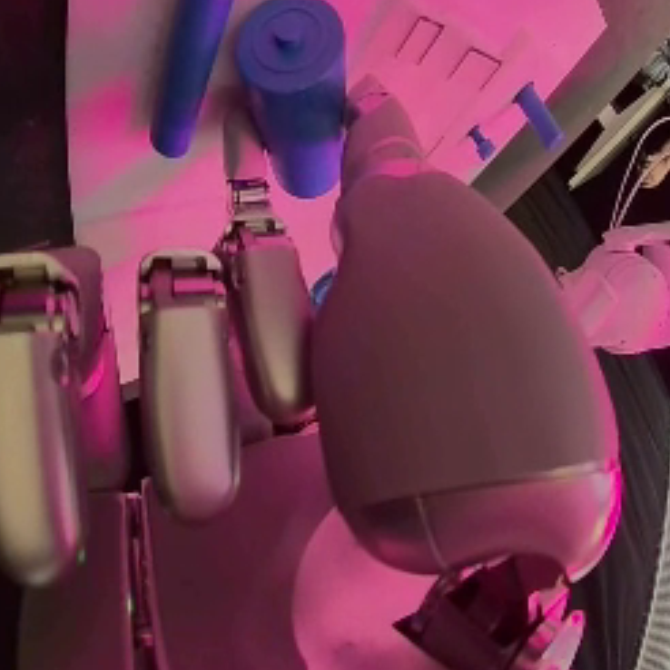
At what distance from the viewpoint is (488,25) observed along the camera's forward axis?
0.154 m

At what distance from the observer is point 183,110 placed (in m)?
0.092

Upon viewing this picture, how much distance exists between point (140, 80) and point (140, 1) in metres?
0.023

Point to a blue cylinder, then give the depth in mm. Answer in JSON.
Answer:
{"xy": [295, 88], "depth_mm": 93}

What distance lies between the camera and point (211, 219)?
0.570 feet

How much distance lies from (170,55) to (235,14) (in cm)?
2.5

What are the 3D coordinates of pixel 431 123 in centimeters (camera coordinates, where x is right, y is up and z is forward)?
(5.3, 8.8, 17.6)

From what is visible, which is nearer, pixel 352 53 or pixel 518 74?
pixel 352 53

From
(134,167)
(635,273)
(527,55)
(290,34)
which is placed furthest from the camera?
(635,273)

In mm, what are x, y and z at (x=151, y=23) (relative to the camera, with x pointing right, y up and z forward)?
(-52, 66, 76)

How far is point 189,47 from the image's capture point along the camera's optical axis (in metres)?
0.076

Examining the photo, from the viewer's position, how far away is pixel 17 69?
67 millimetres

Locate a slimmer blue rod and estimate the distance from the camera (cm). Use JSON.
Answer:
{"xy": [189, 55], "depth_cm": 7.8}

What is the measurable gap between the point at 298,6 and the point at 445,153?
188 millimetres

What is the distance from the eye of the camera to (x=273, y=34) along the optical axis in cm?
9.1

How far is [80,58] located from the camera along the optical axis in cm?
7.3

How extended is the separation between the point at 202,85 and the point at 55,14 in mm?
46

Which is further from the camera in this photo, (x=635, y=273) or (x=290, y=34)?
(x=635, y=273)

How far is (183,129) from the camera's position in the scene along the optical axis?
98 millimetres
